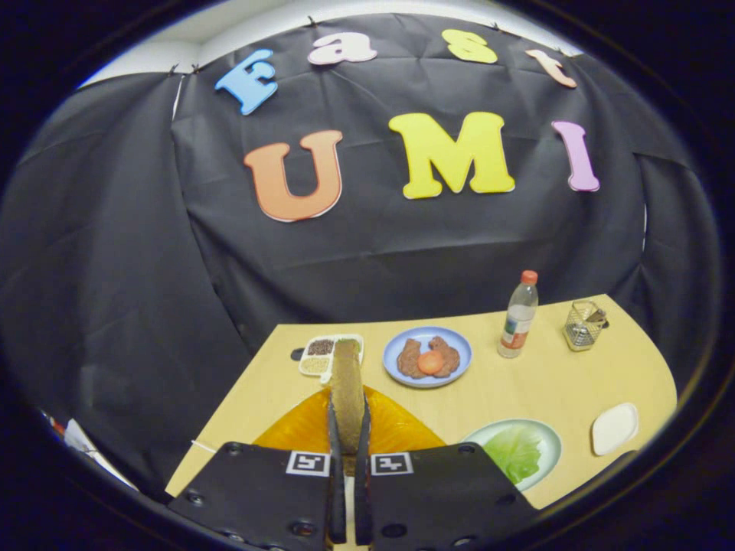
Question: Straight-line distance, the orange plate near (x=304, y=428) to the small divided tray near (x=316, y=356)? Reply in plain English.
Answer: A straight line from the orange plate near (x=304, y=428) to the small divided tray near (x=316, y=356) would be 21.2 inches long.

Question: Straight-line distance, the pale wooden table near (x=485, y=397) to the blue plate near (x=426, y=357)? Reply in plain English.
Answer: A straight line from the pale wooden table near (x=485, y=397) to the blue plate near (x=426, y=357) would be 6.9 inches long.

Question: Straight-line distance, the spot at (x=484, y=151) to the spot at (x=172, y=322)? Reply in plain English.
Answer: A straight line from the spot at (x=484, y=151) to the spot at (x=172, y=322) would be 46.2 inches long.

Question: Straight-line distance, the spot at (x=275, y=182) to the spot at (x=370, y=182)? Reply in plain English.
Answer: A straight line from the spot at (x=275, y=182) to the spot at (x=370, y=182) would be 11.9 inches long.

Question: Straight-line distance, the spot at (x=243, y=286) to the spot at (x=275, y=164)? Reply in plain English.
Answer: A straight line from the spot at (x=243, y=286) to the spot at (x=275, y=164) would be 20.0 inches long.

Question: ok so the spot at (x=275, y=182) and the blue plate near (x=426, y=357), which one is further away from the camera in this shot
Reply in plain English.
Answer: Depth comparison of the spot at (x=275, y=182) and the blue plate near (x=426, y=357): the farther is the spot at (x=275, y=182).

